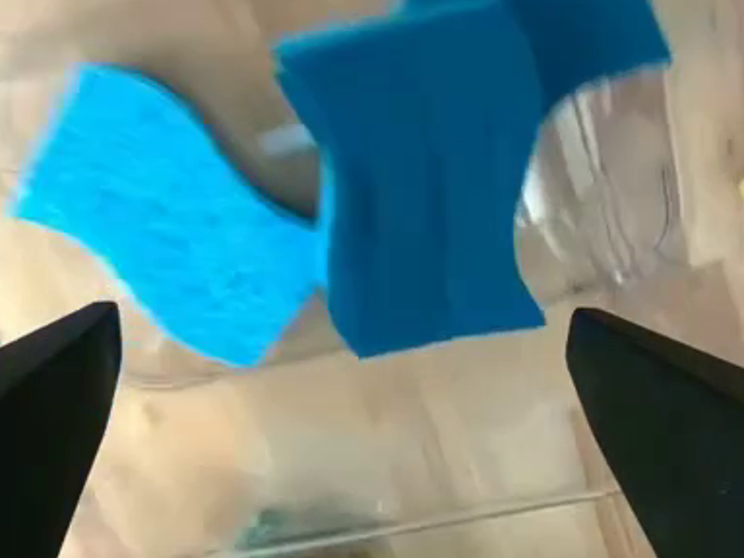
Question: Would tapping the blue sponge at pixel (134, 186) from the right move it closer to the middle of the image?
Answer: No

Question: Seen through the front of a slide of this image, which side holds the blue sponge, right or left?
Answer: Left

